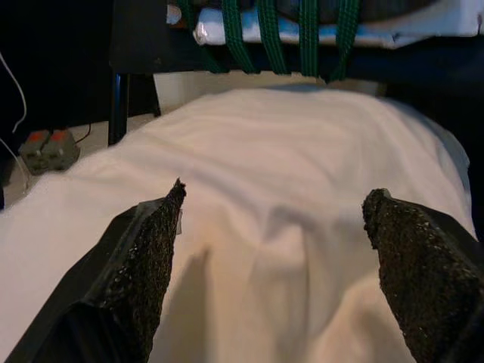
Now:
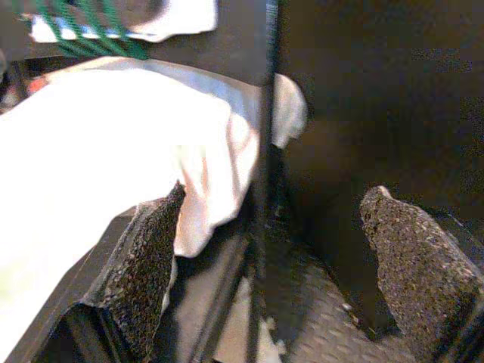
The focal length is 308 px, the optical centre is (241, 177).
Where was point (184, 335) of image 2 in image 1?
out of view
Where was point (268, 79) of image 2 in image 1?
out of view
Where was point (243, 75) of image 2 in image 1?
out of view
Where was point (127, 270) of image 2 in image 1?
on the gripper
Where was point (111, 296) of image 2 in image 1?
on the gripper
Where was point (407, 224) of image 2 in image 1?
on the gripper
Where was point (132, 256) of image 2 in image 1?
on the gripper
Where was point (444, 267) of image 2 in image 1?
on the gripper
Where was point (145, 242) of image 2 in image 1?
on the gripper
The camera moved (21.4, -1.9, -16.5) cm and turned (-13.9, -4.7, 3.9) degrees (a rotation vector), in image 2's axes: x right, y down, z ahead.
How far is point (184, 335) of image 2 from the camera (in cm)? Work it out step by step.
Match in image 1: out of view, so can't triangulate
Depth by eye ≈ 36.8 cm
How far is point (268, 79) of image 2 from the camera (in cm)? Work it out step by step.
Match in image 1: out of view, so can't triangulate
Depth by eye ≈ 35.4 cm
